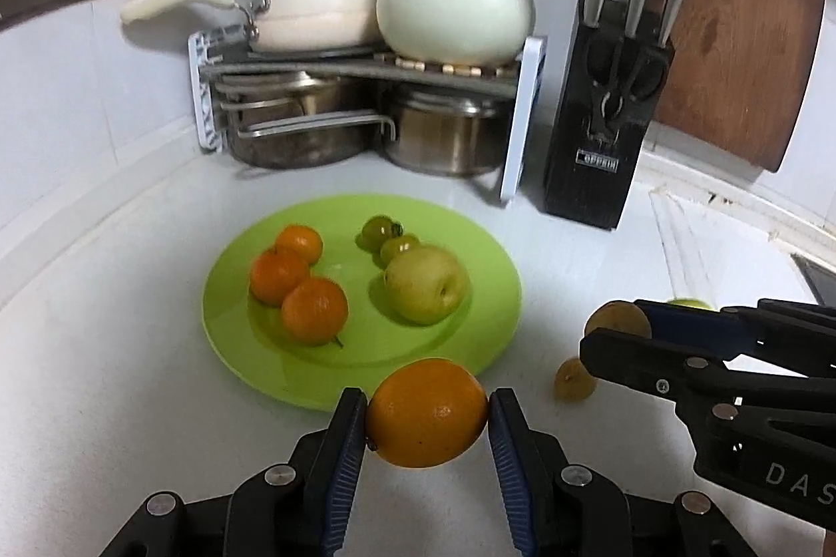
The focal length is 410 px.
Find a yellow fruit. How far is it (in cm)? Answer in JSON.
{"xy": [426, 414], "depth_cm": 11.0}
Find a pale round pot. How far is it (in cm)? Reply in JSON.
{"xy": [456, 0], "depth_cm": 28.2}
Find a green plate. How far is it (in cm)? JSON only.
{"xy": [249, 337], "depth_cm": 23.4}
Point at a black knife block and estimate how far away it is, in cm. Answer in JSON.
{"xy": [615, 78], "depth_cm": 28.8}
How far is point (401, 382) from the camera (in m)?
0.116
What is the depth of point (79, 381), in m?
0.202
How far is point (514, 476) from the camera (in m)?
0.087
